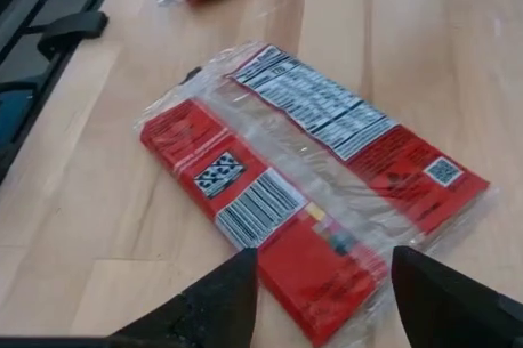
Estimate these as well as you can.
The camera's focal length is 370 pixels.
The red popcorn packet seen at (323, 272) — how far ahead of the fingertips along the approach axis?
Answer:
31 mm
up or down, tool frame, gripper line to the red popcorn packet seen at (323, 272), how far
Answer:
down by 23 mm
